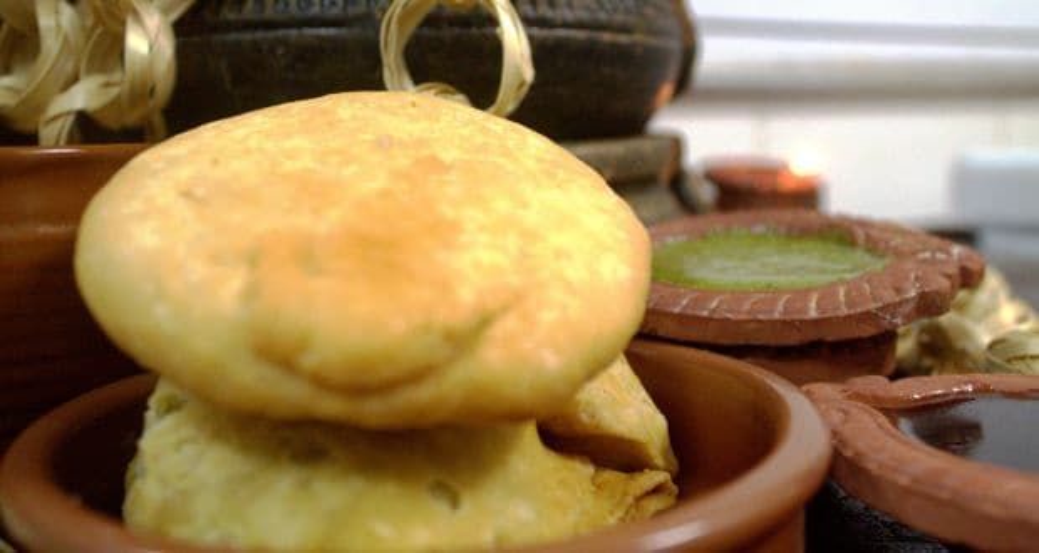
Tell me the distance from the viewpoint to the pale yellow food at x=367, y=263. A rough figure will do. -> 26 cm
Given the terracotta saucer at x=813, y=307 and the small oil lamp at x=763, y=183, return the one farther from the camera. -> the small oil lamp
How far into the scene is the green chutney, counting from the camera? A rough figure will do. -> 40 cm
